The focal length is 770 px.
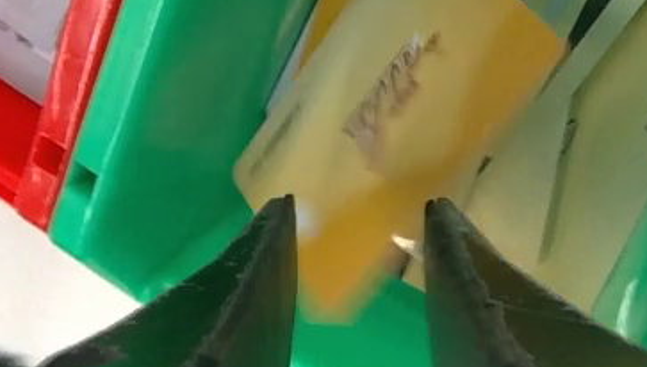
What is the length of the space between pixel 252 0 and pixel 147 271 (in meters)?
0.072

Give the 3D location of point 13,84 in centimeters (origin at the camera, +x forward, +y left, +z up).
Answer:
(24.1, 9.5, 3.1)

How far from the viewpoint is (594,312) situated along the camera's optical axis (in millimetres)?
186

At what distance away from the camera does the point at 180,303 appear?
95 millimetres

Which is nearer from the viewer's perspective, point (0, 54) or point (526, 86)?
point (526, 86)

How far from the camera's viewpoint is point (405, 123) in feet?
0.506

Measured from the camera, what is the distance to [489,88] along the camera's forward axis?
0.503 ft

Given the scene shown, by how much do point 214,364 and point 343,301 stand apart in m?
0.092

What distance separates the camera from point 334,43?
0.160m

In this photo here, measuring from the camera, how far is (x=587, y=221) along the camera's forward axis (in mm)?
181

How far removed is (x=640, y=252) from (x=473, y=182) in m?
0.041

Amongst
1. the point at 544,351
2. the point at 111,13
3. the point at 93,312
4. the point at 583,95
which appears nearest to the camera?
the point at 544,351

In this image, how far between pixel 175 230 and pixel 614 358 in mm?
135

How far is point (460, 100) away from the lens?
153 millimetres

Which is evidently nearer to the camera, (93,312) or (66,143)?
(66,143)

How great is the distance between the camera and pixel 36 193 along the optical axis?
0.165 m

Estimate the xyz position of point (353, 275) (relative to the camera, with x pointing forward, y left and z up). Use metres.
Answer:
(0.163, -0.007, -0.019)

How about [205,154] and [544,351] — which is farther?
[205,154]

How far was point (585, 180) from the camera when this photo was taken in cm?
17.8

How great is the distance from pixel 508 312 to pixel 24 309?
0.241m

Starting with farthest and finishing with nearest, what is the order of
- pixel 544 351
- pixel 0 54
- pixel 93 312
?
pixel 93 312 > pixel 0 54 > pixel 544 351

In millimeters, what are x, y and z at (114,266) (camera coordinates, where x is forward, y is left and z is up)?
(177, 46, -18)
